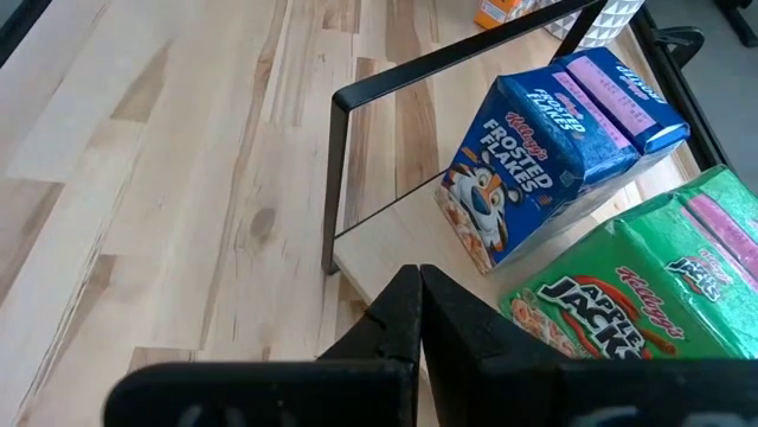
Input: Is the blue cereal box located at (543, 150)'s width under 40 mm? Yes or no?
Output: no
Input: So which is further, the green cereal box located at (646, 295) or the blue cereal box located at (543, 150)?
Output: blue cereal box
